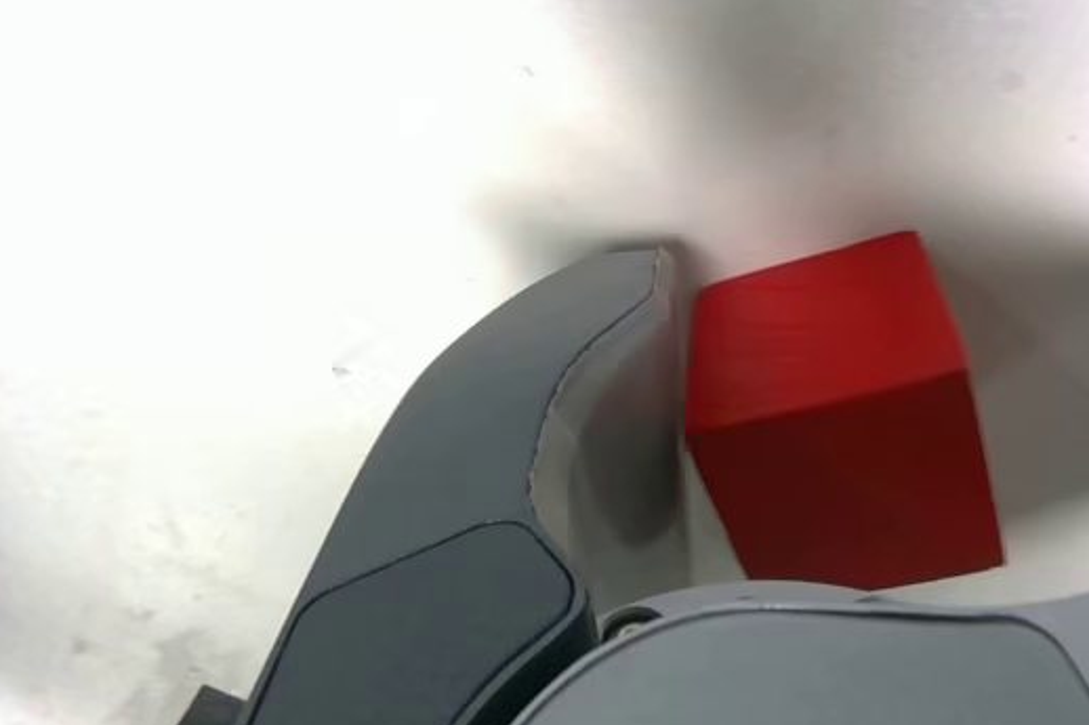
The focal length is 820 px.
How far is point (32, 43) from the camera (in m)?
0.13
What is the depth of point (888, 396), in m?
0.11
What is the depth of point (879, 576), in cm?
12.5
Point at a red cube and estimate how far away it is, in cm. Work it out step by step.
Location: (839, 410)
Opposite edges: (689, 450), (972, 395)
Apparent size = √((972 − 689)² + (450 − 395)²) = 288 px
Physical size ≈ 3.8 cm
Distance = focal length × physical size / apparent size = 820 × 3.8 / 288 = 10.8 cm
